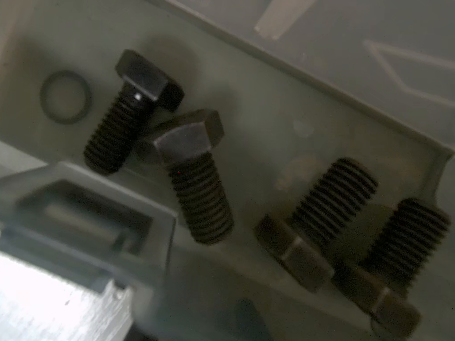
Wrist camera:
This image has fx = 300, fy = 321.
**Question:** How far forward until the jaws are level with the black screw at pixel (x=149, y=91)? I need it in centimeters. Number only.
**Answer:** 1.3

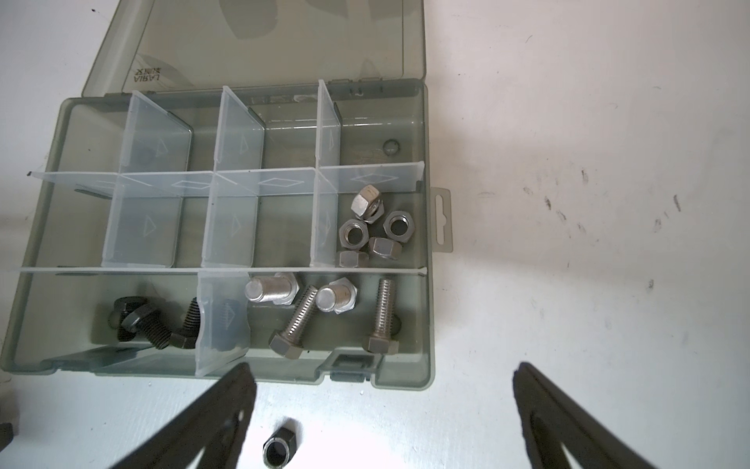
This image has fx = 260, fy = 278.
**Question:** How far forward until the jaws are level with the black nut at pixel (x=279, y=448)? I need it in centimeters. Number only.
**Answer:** 4.5

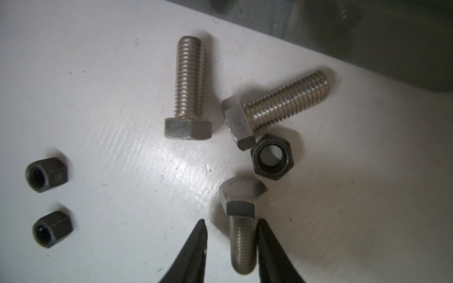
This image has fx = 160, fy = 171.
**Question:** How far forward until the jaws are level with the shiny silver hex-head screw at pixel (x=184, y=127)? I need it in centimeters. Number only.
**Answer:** 0.9

